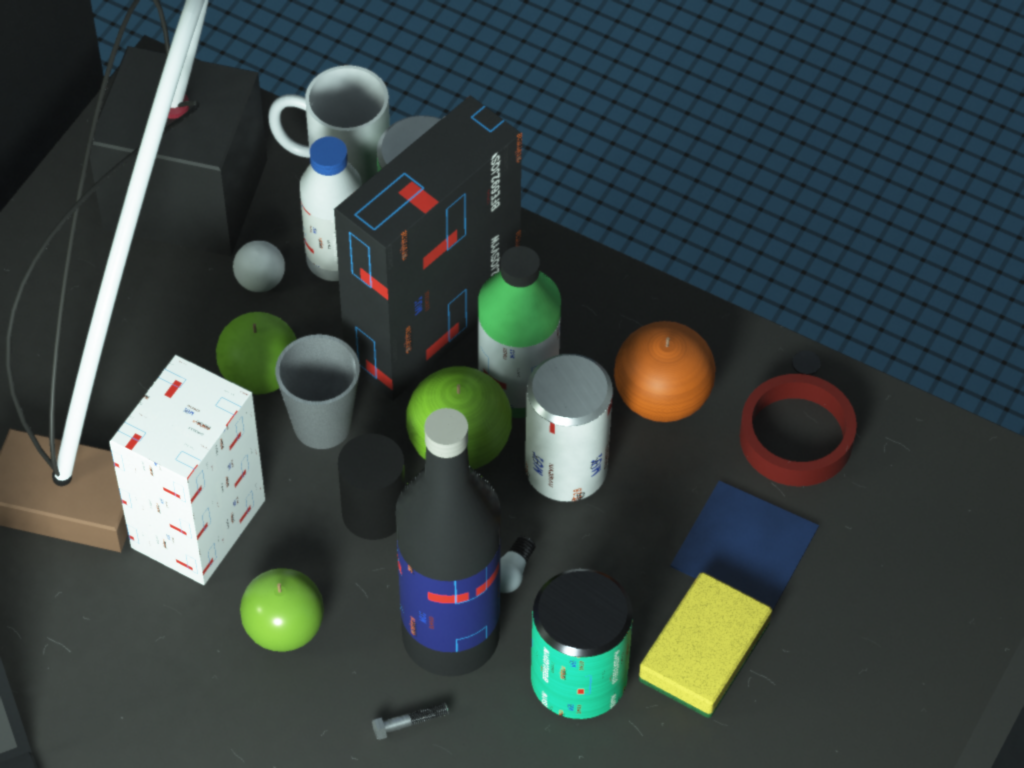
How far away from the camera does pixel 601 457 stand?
230.7cm

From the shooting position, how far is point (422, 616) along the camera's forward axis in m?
2.188

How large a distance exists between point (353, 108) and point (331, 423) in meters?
0.306

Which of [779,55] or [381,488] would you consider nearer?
[381,488]

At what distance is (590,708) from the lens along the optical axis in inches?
87.42

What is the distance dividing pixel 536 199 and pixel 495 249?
125.9 centimetres

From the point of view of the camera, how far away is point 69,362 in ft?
7.916

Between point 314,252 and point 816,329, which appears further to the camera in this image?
point 816,329

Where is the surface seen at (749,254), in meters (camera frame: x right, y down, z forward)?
(0.290, -0.158, 3.578)

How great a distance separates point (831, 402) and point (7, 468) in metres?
0.662

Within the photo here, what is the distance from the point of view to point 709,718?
224.0 cm

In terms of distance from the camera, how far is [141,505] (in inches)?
88.34

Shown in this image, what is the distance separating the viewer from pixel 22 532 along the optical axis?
2.325m

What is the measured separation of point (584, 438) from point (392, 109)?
1500 mm

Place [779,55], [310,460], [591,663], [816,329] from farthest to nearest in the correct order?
[779,55]
[816,329]
[310,460]
[591,663]

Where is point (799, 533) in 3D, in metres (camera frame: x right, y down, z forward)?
(0.228, 0.119, 2.326)

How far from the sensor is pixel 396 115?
3691mm
